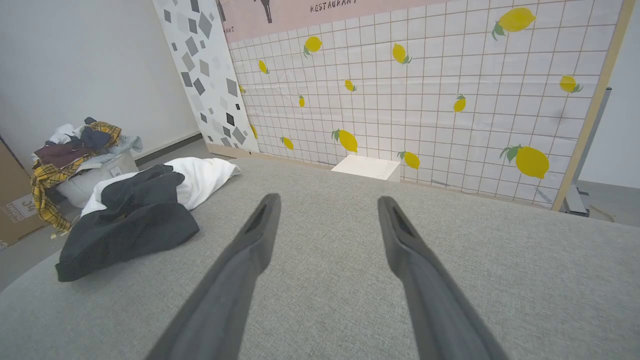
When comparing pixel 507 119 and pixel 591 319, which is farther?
pixel 507 119

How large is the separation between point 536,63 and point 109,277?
921mm

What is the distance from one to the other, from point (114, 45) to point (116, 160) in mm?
801

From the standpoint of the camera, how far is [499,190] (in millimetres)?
764

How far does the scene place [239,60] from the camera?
43.98 inches

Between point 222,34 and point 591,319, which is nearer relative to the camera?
point 591,319

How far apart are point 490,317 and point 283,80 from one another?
1039 mm

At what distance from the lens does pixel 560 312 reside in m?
0.186

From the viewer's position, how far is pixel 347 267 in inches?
10.01

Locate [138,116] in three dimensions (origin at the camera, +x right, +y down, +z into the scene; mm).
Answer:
(-1252, -435, 1669)

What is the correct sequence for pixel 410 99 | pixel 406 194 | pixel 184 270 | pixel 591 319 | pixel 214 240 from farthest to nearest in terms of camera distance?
pixel 410 99, pixel 406 194, pixel 214 240, pixel 184 270, pixel 591 319

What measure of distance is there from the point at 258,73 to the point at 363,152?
0.588m

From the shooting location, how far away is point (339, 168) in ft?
3.102

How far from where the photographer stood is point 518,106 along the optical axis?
637 mm

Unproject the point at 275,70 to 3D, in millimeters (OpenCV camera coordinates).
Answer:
(-188, -457, 1032)

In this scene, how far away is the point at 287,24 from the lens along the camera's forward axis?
899 millimetres

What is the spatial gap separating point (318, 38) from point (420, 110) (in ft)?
1.415

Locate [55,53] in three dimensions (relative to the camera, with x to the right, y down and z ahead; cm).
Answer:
(-145.9, -69.2, 126.6)

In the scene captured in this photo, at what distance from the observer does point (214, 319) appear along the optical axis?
0.194 ft

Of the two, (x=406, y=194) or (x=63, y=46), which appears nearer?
(x=406, y=194)

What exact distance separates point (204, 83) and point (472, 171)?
4.423 ft

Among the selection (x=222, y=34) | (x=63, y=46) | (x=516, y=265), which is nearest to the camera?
(x=516, y=265)

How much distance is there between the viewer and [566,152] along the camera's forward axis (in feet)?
2.032
